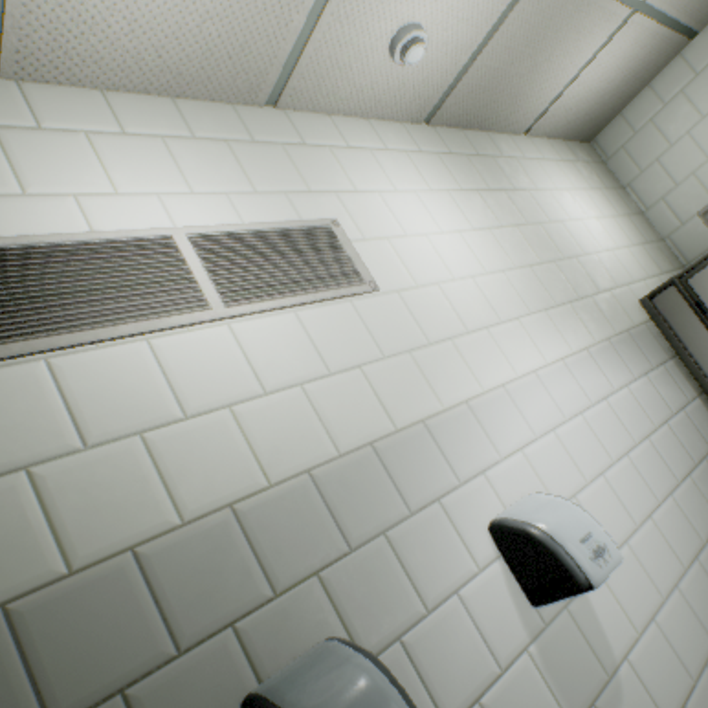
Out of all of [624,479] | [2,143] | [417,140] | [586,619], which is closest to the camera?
[2,143]

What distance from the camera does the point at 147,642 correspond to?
121 cm

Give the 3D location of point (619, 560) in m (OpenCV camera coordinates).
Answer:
(0.82, 0.64, 1.75)

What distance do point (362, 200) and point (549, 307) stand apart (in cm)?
106

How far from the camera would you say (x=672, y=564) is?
2.24 metres

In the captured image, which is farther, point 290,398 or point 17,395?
point 290,398

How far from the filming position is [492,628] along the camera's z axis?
65.1 inches

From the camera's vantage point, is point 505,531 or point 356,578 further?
point 505,531

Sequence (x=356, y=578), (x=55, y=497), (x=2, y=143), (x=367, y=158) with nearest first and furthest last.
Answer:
(x=55, y=497), (x=356, y=578), (x=2, y=143), (x=367, y=158)

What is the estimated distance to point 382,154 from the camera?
276cm

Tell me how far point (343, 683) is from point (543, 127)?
12.0 feet

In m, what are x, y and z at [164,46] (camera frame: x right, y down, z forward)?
(-0.61, -1.00, 2.01)

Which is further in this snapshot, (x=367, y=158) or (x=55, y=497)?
(x=367, y=158)

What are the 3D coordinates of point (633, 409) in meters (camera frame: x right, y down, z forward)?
(1.34, 0.27, 2.72)

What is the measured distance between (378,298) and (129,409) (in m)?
1.03

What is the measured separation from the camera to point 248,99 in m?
2.38

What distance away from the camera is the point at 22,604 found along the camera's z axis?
3.76 ft

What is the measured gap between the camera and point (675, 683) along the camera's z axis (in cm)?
190

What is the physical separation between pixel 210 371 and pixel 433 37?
1.87m

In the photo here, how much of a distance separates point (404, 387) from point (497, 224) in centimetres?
137

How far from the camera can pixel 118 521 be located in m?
1.31

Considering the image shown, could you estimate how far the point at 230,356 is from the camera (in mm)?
1708

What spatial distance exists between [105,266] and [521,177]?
259cm
